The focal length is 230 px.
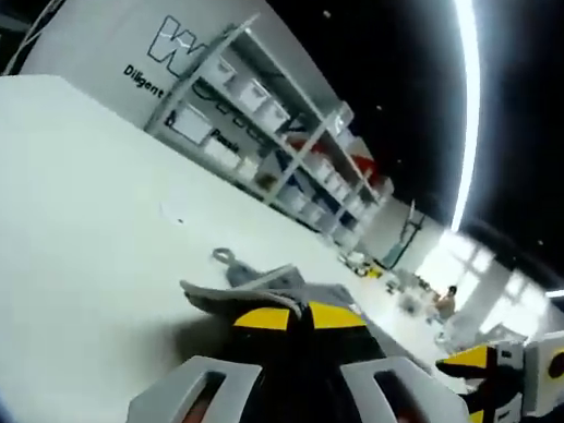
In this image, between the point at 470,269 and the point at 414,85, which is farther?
the point at 470,269

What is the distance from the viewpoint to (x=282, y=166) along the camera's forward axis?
3.440 m

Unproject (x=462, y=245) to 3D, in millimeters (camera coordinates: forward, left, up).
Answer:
(4687, -4681, -972)

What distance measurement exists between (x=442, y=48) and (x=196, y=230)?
258.2 cm

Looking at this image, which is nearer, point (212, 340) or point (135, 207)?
point (212, 340)

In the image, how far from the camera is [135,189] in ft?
1.040

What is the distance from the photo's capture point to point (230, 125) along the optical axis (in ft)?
8.711

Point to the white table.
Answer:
(51, 213)

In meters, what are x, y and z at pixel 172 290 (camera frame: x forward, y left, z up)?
(0.198, 0.106, -0.077)

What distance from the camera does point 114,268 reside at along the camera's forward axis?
0.522ft

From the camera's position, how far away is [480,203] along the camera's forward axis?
3280 mm

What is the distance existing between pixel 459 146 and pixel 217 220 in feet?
11.707

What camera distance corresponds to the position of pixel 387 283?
145.2cm

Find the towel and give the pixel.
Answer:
[270,286]

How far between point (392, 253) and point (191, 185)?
2.073 m

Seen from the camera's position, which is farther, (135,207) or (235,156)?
(235,156)

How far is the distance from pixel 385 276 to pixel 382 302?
73.3cm

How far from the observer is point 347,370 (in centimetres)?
6.0

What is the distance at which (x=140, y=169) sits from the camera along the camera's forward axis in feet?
1.305
